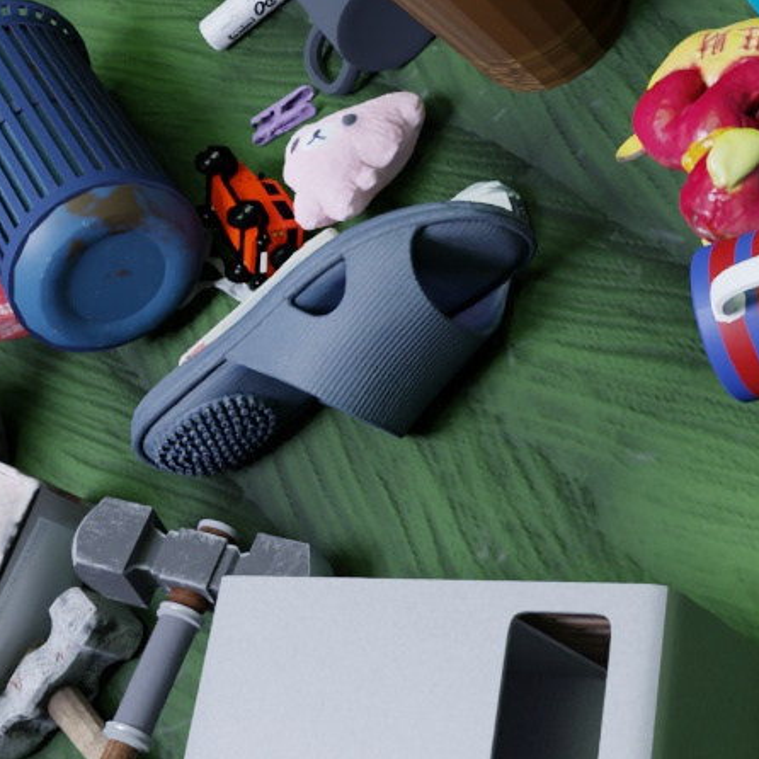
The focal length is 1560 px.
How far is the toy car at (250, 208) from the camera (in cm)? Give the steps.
Opposite edges: (209, 146), (262, 282)
Physical size parallel to the image plane ~ 9.0 cm
Size in the image = sqrt((262 - 209)**2 + (282 - 146)**2) = 146 px
Depth = focal length * physical size / size in the image = 1560 * 9.0 / 146 = 96.2 cm
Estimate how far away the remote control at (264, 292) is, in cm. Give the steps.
Opposite edges: (179, 362), (334, 228)
Physical size parallel to the image plane ~ 11.9 cm
Size in the image = sqrt((334 - 179)**2 + (362 - 228)**2) = 205 px
Depth = focal length * physical size / size in the image = 1560 * 11.9 / 205 = 90.6 cm
